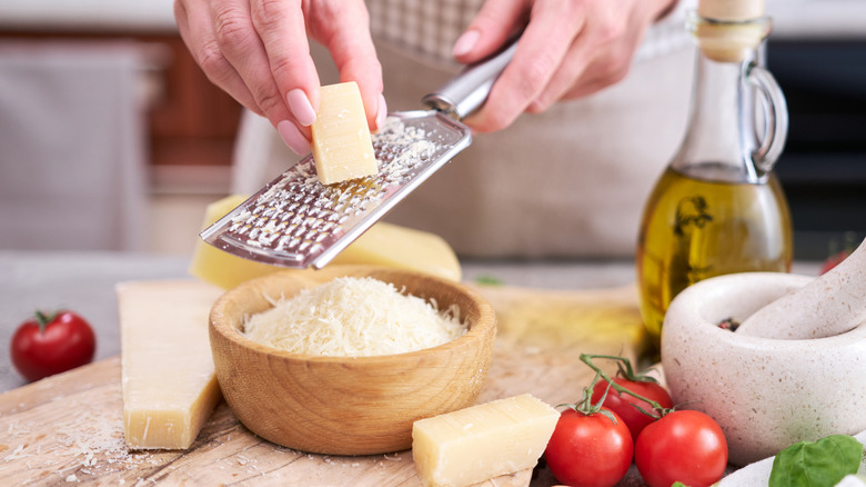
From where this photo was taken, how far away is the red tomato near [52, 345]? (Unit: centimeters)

62.9 cm

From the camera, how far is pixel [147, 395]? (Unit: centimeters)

54.0 cm

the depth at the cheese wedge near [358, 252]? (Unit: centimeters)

65.3 cm

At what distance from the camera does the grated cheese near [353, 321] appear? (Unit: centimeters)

53.8 cm

